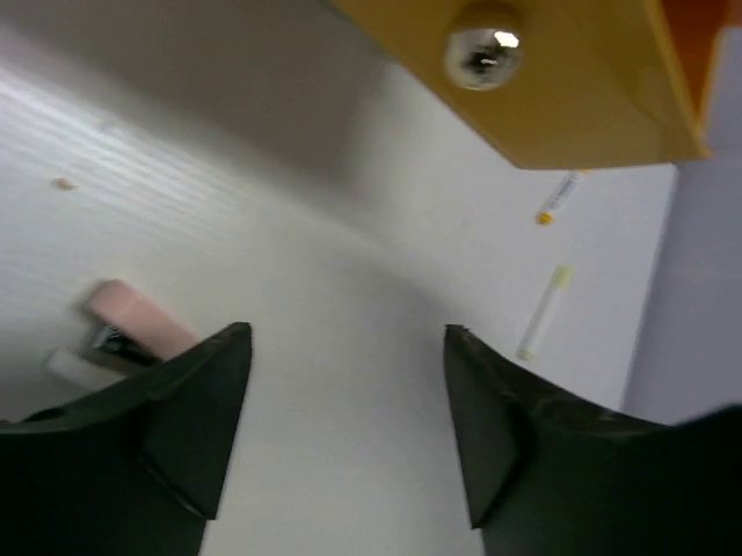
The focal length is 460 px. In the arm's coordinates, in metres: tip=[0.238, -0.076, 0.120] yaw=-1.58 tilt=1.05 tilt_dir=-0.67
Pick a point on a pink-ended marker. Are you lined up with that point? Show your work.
Pink-ended marker: pixel (119, 306)
Going straight down, the gripper lands at: (193, 296)
Error right in the image ≈ -0.040 m
Error up in the image ≈ 0.003 m
Image right, in the arm's axes = (cos(yaw), sin(yaw)) = (cos(-1.58), sin(-1.58)) = (-0.009, -1.000)
Image up, in the arm's axes = (-sin(yaw), cos(yaw)) = (1.000, -0.009)
Move = error right × image right + error up × image up = -0.040 × (-0.009, -1.000) + 0.003 × (1.000, -0.009) = (0.003, 0.040) m
Target = tip + move = (0.238, -0.076) + (0.003, 0.040) = (0.241, -0.036) m
Length of the move = √(0.003² + 0.040²) = 0.040 m
Lined up (within 0.02 m)? 0.040 ≥ 0.02, so no
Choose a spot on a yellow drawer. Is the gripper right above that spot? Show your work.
Yellow drawer: pixel (609, 87)
Going straight down, the gripper lands at: (193, 296)
Error right in the image ≈ 0.063 m
Error up in the image ≈ 0.079 m
Image right, in the arm's axes = (cos(yaw), sin(yaw)) = (cos(-1.58), sin(-1.58)) = (-0.009, -1.000)
Image up, in the arm's axes = (-sin(yaw), cos(yaw)) = (1.000, -0.009)
Move = error right × image right + error up × image up = 0.063 × (-0.009, -1.000) + 0.079 × (1.000, -0.009) = (0.078, -0.064) m
Target = tip + move = (0.238, -0.076) + (0.078, -0.064) = (0.316, -0.140) m
Length of the move = √(0.078² + (-0.064)²) = 0.101 m
Lined up (within 0.02 m)? 0.101 ≥ 0.02, so no
